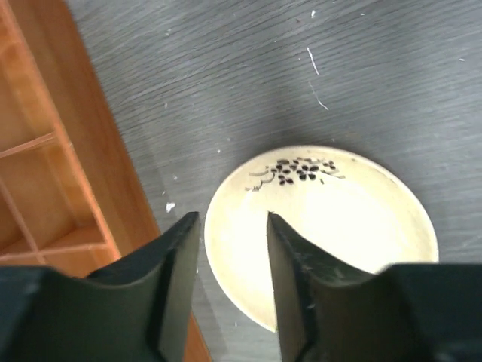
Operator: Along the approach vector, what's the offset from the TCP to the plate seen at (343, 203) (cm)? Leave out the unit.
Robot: 3.2
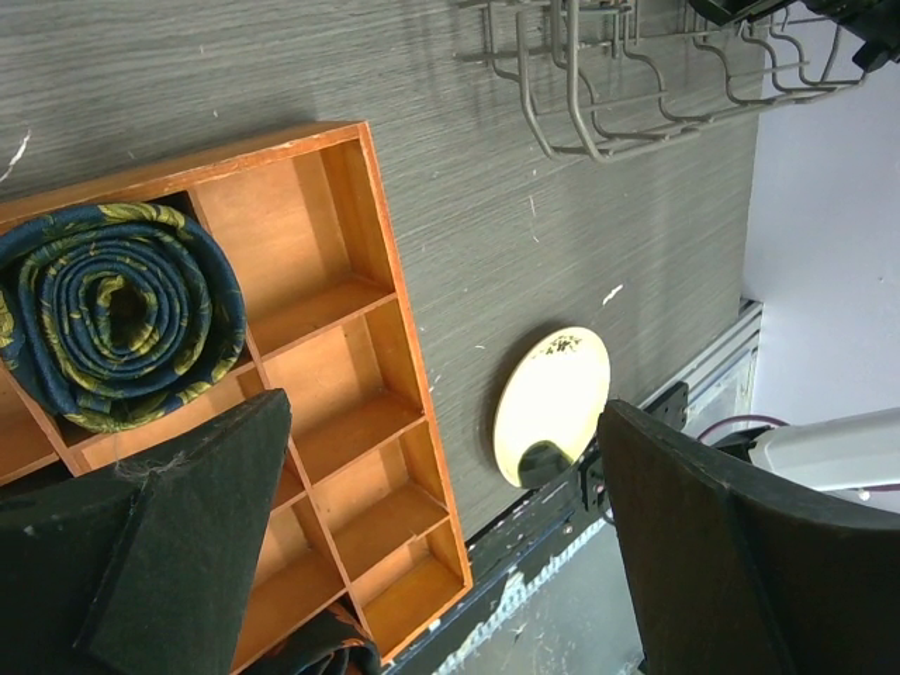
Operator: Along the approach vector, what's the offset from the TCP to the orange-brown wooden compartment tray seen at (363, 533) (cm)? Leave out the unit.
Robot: 5.3
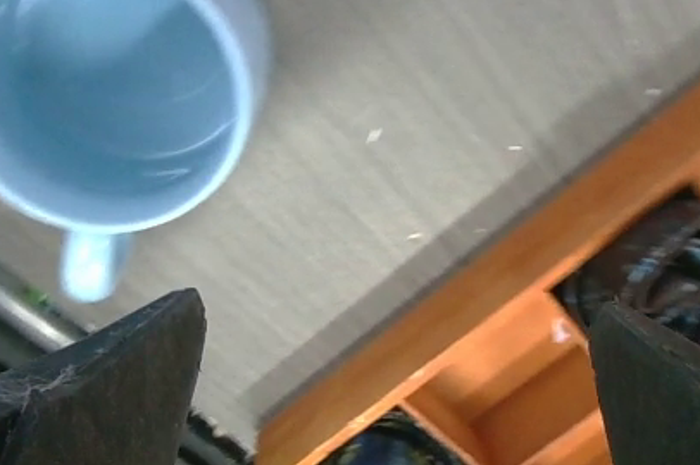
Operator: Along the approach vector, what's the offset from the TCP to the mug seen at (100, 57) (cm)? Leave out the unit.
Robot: 14.9
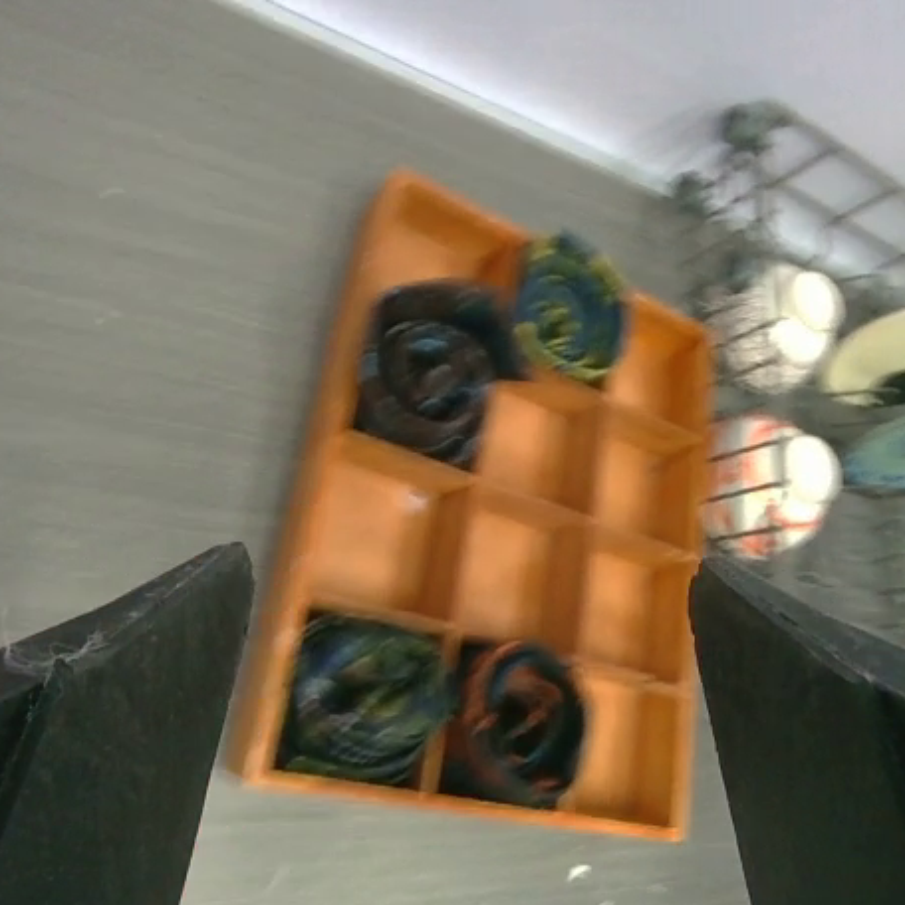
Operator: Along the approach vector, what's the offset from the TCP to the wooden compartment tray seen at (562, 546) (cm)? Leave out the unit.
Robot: 20.0
